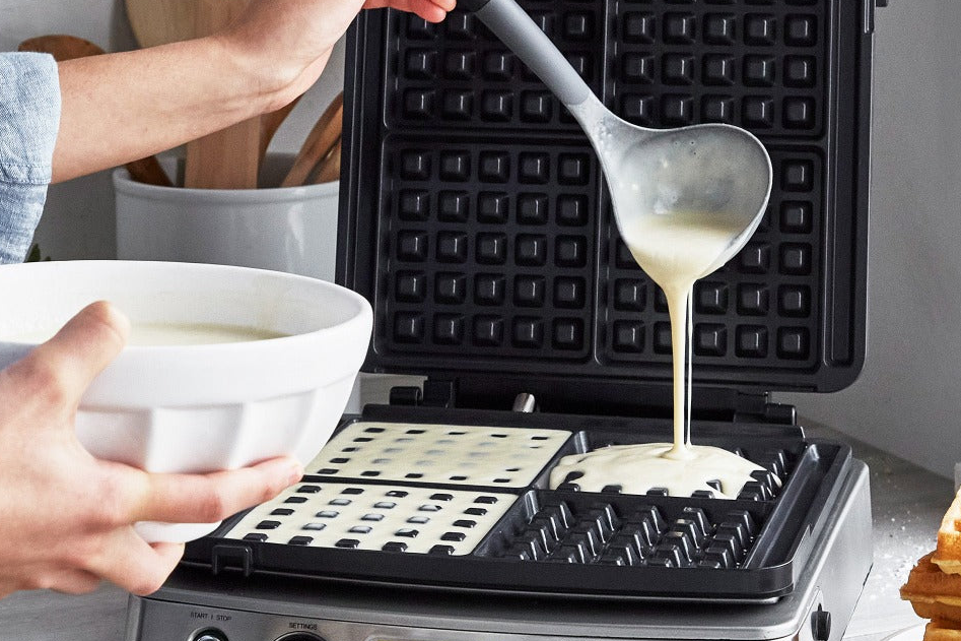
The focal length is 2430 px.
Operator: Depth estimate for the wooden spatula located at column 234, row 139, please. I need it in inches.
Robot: 56.0 in
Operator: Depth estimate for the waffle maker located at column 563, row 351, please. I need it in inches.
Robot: 46.6 in
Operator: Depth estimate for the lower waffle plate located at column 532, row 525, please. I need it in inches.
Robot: 39.0 in
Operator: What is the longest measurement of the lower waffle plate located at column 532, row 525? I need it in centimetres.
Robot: 26.2 cm
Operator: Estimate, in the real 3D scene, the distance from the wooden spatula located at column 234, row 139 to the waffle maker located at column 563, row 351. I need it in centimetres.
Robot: 32.8 cm
